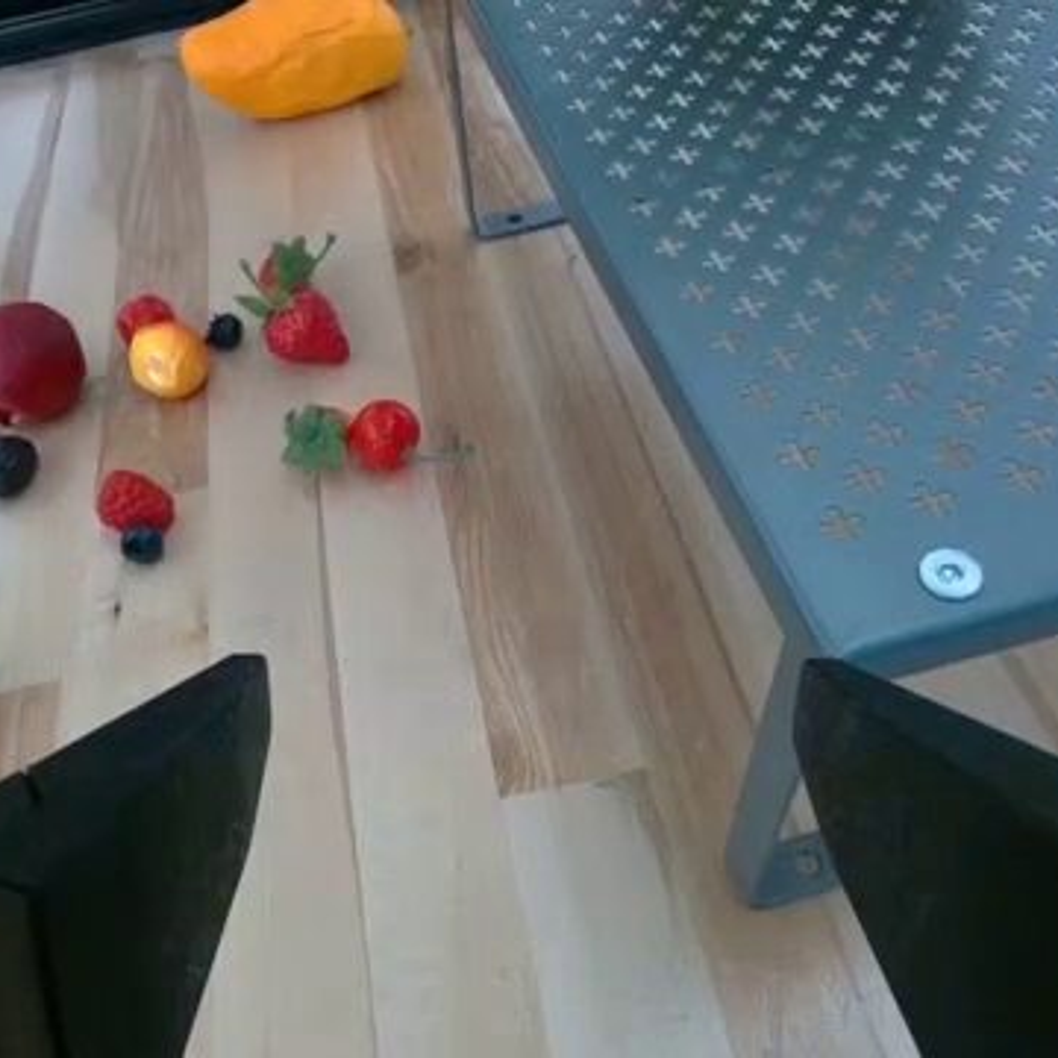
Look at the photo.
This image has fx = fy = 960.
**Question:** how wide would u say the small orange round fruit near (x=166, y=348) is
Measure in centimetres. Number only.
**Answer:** 3.3

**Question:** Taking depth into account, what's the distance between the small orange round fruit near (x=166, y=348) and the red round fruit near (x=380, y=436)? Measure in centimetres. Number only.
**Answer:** 10.3

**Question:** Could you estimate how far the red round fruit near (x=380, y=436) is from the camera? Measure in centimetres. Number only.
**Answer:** 34.8

